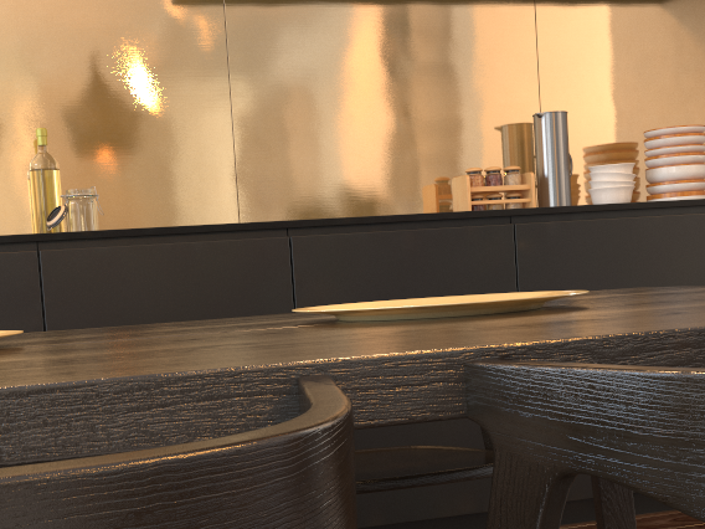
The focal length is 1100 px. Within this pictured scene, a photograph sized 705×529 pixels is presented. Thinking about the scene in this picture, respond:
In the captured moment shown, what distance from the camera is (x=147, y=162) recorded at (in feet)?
11.2

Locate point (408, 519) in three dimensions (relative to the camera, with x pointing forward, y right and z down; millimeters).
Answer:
(2892, 151, 680)

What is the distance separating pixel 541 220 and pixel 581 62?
3.40ft

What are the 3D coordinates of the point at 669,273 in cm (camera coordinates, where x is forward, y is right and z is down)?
(315, 89, 3)

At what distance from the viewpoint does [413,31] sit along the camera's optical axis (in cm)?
370

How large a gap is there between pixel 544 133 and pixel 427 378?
304 centimetres

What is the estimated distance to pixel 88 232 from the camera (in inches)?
105

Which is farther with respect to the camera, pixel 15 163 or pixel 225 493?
pixel 15 163

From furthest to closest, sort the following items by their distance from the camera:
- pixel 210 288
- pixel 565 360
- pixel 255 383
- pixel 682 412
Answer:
pixel 210 288 > pixel 565 360 > pixel 255 383 > pixel 682 412

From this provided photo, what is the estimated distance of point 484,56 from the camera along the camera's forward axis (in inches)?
149

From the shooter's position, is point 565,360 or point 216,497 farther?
point 565,360

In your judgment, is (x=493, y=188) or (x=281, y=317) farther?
(x=493, y=188)

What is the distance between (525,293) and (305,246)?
1422mm

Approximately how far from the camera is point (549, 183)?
12.0ft

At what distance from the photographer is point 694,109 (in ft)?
13.2

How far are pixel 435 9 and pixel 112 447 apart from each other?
3.25 metres

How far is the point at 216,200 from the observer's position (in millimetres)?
3474

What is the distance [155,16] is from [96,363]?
2.80 metres

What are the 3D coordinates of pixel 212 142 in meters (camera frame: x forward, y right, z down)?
(3.48, -0.44, -0.38)

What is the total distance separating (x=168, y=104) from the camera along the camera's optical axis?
3438 millimetres

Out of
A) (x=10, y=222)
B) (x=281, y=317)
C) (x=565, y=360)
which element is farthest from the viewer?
(x=10, y=222)

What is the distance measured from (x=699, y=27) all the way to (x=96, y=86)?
213 centimetres

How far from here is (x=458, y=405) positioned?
717 mm
